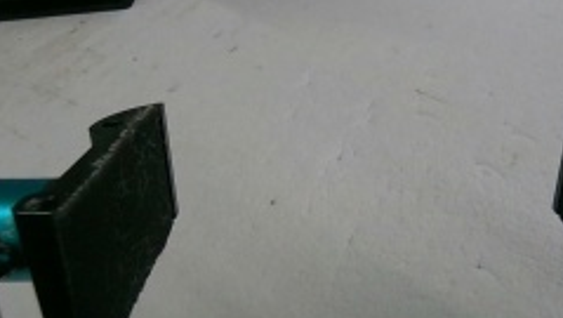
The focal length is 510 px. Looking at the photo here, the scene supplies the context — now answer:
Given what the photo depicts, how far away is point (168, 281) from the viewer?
0.153 m

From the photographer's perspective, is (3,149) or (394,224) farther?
(3,149)

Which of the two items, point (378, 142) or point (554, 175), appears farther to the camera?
point (378, 142)

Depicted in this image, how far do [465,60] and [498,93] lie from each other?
0.88 inches

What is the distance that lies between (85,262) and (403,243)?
0.317 feet

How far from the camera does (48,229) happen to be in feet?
0.234

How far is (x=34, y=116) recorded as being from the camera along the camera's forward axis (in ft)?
0.709

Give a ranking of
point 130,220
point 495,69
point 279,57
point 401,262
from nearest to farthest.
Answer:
point 130,220, point 401,262, point 495,69, point 279,57

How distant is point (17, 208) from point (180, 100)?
0.139m

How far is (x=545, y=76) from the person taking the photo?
18.5 cm

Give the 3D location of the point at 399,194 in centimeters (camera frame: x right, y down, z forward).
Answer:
(3.8, 1.1, 16.1)

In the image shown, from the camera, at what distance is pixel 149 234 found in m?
0.099

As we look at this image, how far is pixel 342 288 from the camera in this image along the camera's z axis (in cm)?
14.3

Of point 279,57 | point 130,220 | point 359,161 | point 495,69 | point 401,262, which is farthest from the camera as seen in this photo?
point 279,57

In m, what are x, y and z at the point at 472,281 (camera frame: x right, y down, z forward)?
(0.053, 0.034, 0.137)

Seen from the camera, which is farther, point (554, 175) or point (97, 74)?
point (97, 74)

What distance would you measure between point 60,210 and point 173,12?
198mm

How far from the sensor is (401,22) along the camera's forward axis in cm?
22.1

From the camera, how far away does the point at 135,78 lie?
0.731 feet

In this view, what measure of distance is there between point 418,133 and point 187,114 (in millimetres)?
88

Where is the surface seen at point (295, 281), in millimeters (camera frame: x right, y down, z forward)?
(4, 35, 146)

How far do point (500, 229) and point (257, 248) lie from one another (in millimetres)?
72

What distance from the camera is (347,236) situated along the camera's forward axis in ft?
0.503
